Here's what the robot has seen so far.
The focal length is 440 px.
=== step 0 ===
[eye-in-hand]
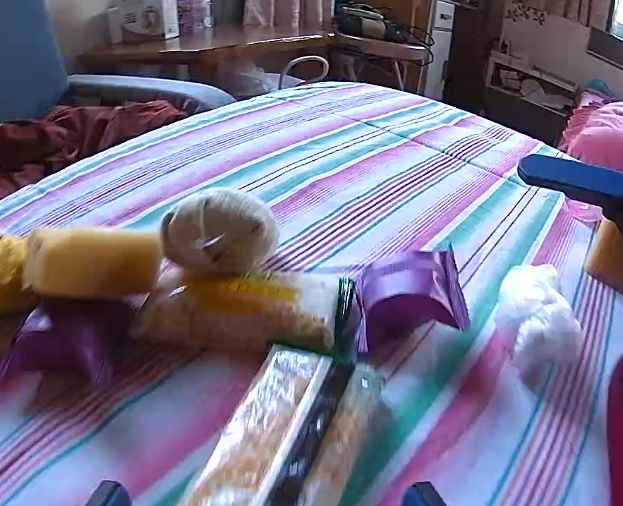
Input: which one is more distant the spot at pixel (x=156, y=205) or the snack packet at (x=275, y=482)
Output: spot at pixel (x=156, y=205)
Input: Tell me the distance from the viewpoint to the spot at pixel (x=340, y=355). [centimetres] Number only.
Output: 19.9
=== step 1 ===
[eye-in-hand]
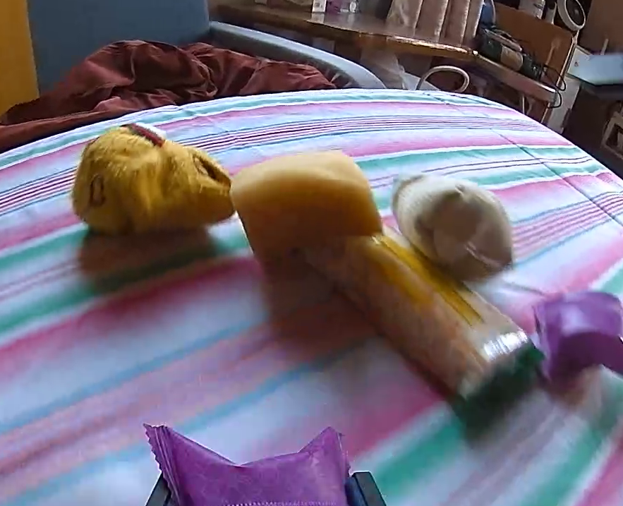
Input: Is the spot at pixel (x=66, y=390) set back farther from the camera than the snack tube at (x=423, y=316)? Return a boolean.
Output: False
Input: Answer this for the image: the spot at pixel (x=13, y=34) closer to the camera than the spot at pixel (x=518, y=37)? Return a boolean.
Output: True
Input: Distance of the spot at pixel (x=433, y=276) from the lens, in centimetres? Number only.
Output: 17.7
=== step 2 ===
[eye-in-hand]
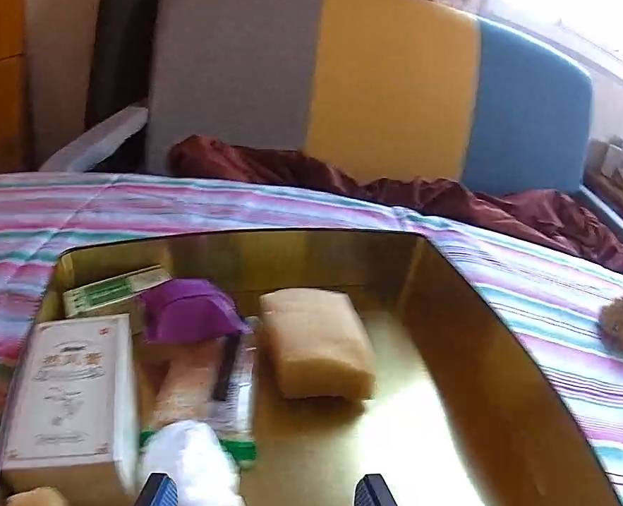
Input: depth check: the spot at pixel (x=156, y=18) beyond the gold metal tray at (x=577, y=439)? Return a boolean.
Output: True
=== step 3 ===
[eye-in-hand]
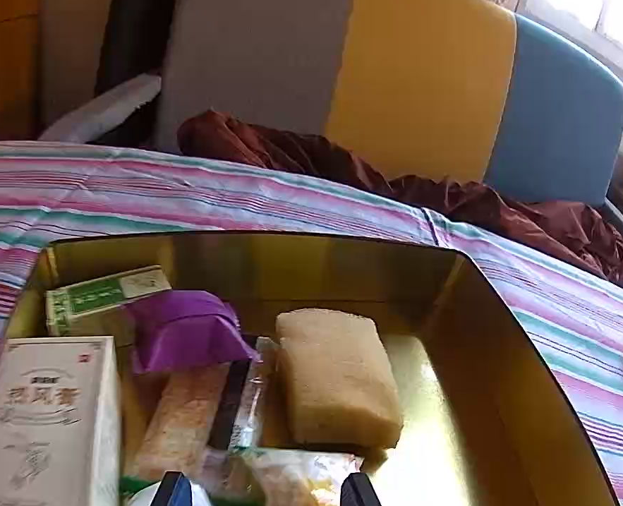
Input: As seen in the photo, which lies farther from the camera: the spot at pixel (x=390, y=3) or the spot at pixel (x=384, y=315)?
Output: spot at pixel (x=390, y=3)
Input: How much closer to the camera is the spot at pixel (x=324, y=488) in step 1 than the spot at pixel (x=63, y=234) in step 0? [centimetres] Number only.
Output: 8.0
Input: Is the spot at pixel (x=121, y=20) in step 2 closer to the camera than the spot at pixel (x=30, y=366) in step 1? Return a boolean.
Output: False
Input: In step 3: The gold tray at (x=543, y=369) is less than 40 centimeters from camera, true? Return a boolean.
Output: True
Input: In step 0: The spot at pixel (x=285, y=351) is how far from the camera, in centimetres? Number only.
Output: 17.9
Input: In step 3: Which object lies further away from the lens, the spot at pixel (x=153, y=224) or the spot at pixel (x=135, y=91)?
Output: spot at pixel (x=135, y=91)
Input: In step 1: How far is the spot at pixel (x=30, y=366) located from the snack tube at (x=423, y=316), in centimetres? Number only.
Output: 15.2
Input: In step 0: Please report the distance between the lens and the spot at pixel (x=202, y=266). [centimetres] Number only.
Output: 20.1
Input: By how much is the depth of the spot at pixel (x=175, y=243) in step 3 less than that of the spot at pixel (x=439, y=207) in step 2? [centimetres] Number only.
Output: 29.2
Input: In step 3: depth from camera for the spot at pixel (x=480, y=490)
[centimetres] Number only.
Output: 19.2
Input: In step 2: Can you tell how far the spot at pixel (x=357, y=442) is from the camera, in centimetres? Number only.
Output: 21.8
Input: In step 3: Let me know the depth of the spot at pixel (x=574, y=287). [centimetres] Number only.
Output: 43.4
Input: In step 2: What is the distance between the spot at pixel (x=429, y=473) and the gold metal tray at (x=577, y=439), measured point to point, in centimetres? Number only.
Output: 8.5
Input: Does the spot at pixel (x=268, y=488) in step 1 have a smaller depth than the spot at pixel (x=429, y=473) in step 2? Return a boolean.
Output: True
